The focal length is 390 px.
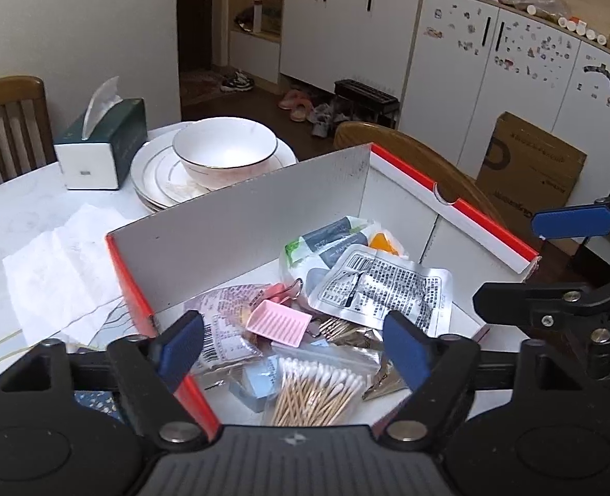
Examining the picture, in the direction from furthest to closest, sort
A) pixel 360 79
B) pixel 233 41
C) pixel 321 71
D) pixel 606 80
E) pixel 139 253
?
pixel 233 41 > pixel 321 71 > pixel 360 79 > pixel 606 80 > pixel 139 253

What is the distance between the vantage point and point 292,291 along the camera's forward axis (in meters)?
0.325

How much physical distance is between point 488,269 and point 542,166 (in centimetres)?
143.5

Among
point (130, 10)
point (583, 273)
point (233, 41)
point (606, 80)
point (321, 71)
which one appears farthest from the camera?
point (233, 41)

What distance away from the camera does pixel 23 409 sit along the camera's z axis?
2.17 inches

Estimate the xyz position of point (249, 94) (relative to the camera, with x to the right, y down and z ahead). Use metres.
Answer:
(-0.400, -1.117, 2.654)

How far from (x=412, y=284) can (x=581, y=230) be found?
144mm

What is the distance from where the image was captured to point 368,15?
183.0 centimetres

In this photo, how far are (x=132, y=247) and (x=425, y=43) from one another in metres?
1.897

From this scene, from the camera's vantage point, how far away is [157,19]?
103.9 centimetres

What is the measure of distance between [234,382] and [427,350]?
20.7 cm

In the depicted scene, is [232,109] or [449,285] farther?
[232,109]

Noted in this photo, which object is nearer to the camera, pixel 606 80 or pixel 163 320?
pixel 163 320

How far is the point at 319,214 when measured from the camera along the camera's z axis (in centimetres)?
40.8

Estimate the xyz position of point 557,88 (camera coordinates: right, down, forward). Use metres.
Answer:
(1.118, -0.674, 1.330)

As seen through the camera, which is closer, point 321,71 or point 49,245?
point 49,245

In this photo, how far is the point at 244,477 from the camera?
0.161 ft

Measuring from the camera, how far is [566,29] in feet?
3.946

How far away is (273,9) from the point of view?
234.3 cm

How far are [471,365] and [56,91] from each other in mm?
1259

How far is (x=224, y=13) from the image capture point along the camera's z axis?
2597 mm

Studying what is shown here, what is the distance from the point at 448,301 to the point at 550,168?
1.499 meters

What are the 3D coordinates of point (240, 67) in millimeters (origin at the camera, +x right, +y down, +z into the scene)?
(-512, -1427, 2811)
